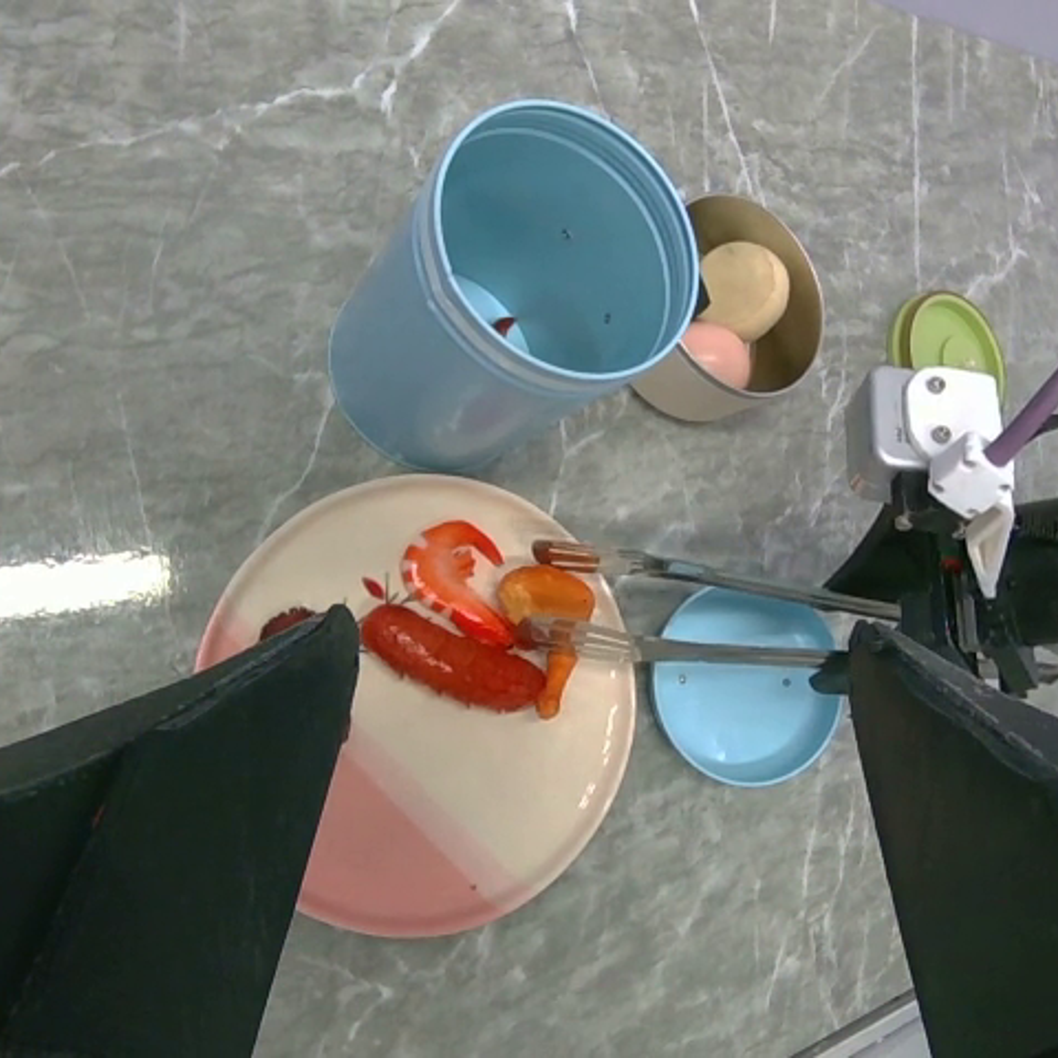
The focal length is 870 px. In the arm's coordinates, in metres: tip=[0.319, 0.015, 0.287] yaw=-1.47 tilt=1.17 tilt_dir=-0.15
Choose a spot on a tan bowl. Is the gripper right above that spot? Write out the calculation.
Tan bowl: at (677, 386)
Where the gripper would land: (304, 686)
Offset right in the image ~ 0.172 m
Offset up in the image ~ 0.167 m
Image right, in the arm's axes = (cos(yaw), sin(yaw)) = (cos(-1.47), sin(-1.47)) = (0.101, -0.995)
Image up, in the arm's axes = (-sin(yaw), cos(yaw)) = (0.995, 0.101)
Move = offset right * image right + offset up * image up = 0.172 * (0.101, -0.995) + 0.167 * (0.995, 0.101) = (0.184, -0.154) m
Goal = tip + move = (0.319, 0.015) + (0.184, -0.154) = (0.503, -0.139) m
Length of the move = sqrt(0.184**2 + (-0.154)**2) = 0.240 m
Lined up (within 0.02 m)? 0.240 >= 0.02, so no
